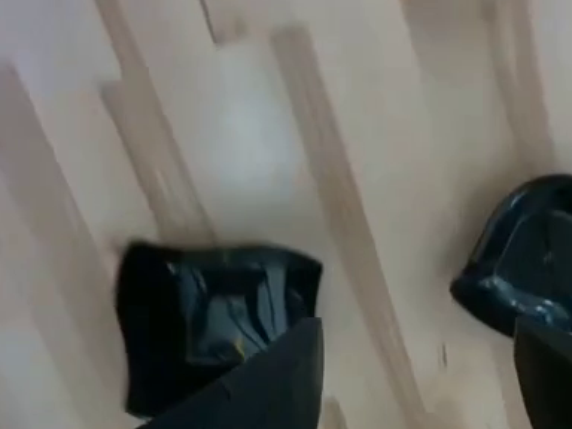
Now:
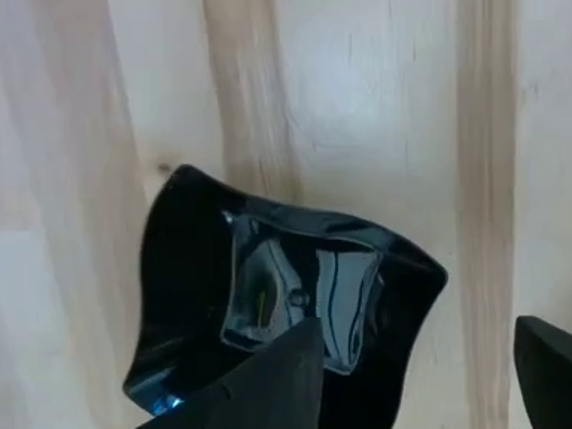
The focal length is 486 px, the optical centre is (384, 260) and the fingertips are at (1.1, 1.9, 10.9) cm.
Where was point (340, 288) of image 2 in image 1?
[269, 299]
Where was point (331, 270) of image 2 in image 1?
[260, 288]
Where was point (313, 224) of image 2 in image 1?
[232, 257]
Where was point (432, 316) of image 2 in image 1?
[323, 296]
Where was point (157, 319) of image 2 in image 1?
[140, 358]
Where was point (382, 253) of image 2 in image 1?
[285, 265]
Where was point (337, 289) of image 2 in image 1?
[268, 301]
